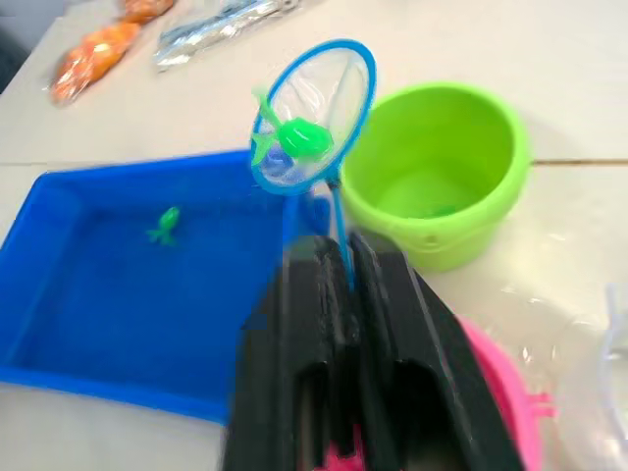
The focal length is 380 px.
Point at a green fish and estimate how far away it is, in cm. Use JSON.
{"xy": [169, 220], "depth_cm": 38.3}
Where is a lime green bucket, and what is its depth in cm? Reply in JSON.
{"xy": [435, 169], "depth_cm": 29.4}
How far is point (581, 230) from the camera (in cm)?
25.2
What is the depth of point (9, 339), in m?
0.355
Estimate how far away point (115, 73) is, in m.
0.577
